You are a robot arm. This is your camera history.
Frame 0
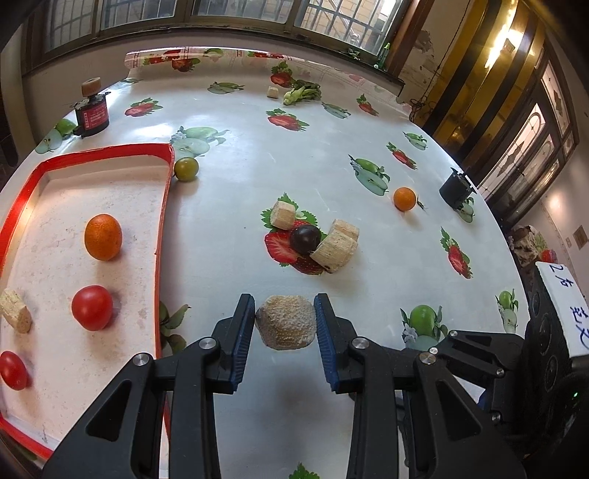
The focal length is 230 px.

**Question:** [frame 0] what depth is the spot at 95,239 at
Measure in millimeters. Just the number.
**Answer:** 126

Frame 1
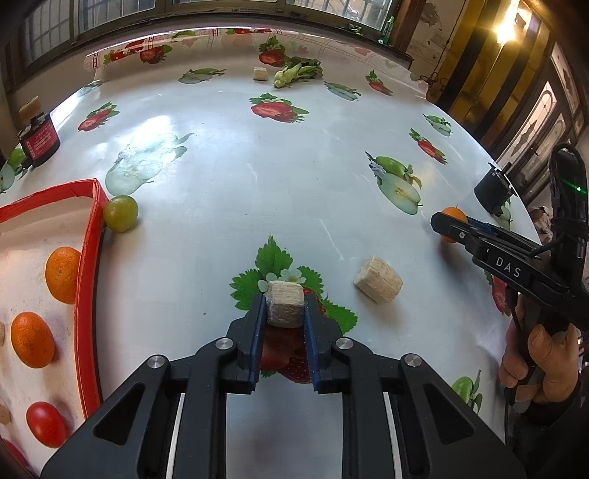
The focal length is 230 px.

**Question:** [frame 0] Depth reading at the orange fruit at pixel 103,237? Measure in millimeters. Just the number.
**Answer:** 130

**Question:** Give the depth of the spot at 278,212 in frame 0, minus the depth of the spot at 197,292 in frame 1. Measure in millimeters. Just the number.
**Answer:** 74

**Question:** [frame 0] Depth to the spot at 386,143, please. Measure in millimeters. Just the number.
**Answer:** 441

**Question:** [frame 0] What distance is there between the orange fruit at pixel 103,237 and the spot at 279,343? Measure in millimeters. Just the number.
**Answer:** 145

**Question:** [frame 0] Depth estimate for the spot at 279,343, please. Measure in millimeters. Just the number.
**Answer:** 104

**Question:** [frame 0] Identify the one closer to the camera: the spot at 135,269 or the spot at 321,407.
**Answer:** spot at 321,407

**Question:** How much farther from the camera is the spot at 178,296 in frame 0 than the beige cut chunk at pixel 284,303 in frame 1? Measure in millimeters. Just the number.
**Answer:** 47

